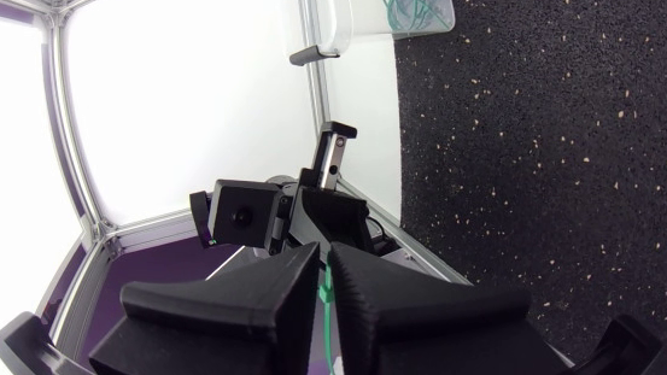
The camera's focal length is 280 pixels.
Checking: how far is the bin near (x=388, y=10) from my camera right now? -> 8.7 in
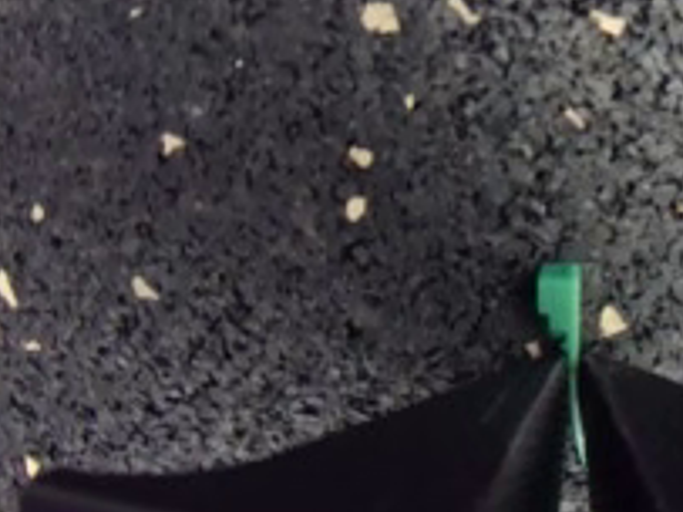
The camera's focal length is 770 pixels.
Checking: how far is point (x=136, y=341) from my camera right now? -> 4.7 in
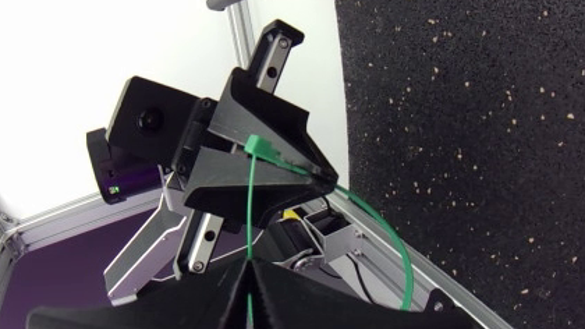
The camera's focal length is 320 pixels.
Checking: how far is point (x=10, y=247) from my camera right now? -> 21.1 in
